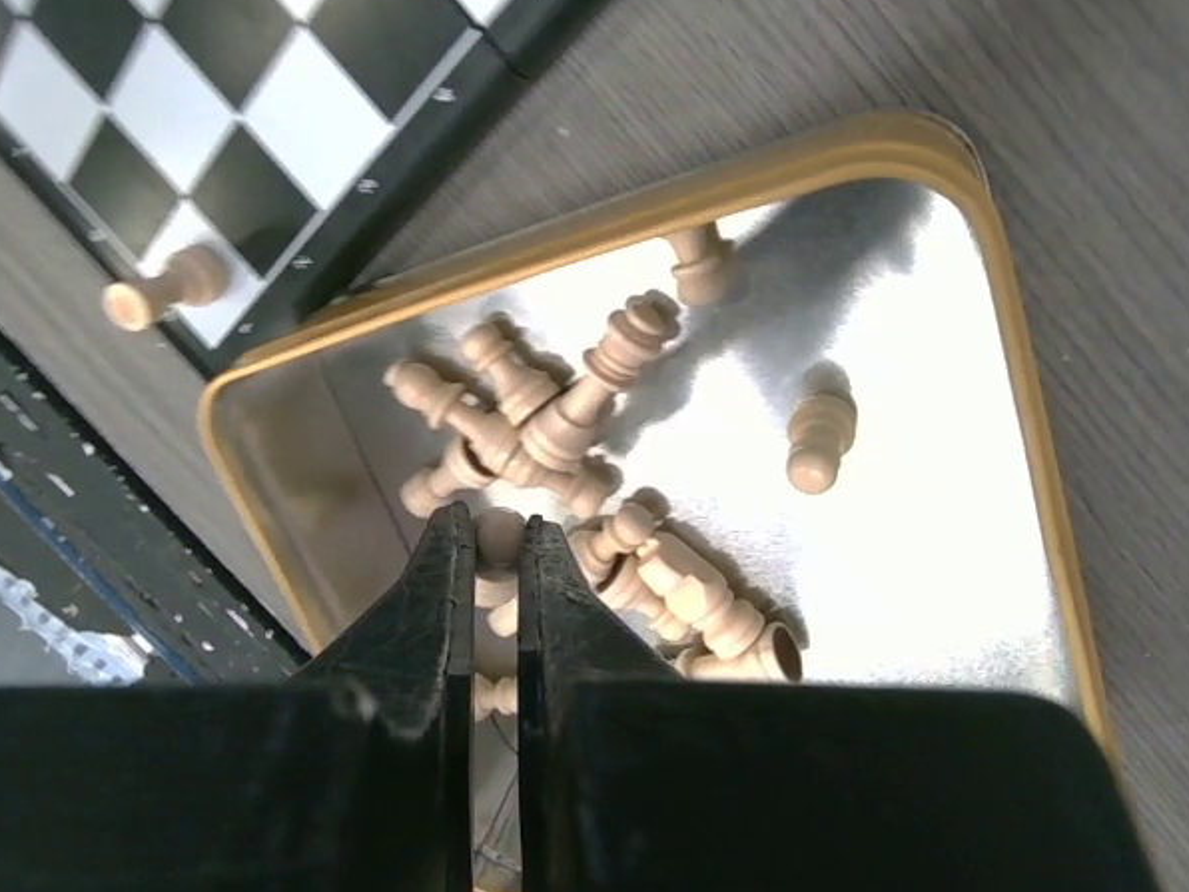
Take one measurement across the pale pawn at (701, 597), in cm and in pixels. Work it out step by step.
Actual size ≈ 3.9 cm
Endpoints: (647, 544), (749, 645)
Size in the image = √((749 − 647)² + (645 − 544)²) = 144 px
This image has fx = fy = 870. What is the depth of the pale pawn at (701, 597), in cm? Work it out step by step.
Distance from the camera = focal length × actual size ÷ size in the image = 870 × 3.9 ÷ 144 = 23.6 cm
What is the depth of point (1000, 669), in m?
0.23
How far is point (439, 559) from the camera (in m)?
0.12
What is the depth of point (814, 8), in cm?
17.7
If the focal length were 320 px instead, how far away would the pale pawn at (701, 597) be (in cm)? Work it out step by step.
Distance from the camera = focal length × actual size ÷ size in the image = 320 × 3.9 ÷ 144 = 8.7 cm
